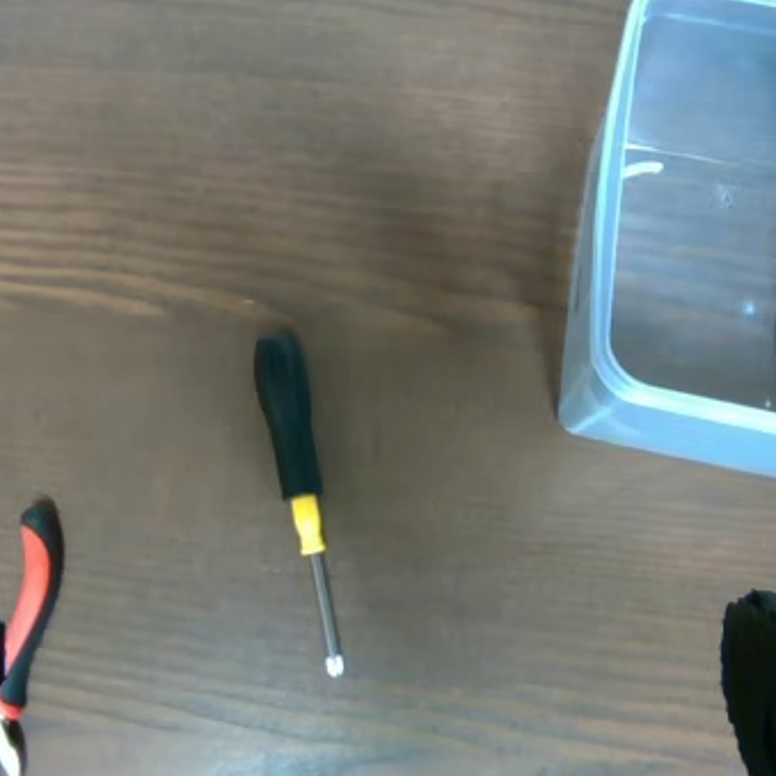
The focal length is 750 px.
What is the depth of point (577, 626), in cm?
31.5
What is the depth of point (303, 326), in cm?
35.8
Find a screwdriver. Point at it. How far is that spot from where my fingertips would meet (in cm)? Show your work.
Where the fingertips would meet: at (356, 628), depth ≈ 9.5 cm
Screwdriver: at (280, 374), depth ≈ 33.7 cm
Ahead = object depth − fingertip depth = 33.7 − 9.5 = 24.2 cm
Right of the fingertips ≈ -3.7 cm
Down from the fingertips ≈ -3.0 cm
Distance = √(ahead² + right² + down²) = √(24.2² + (-3.7)² + (-3.0)²) = 24.7 cm
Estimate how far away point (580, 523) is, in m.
0.328
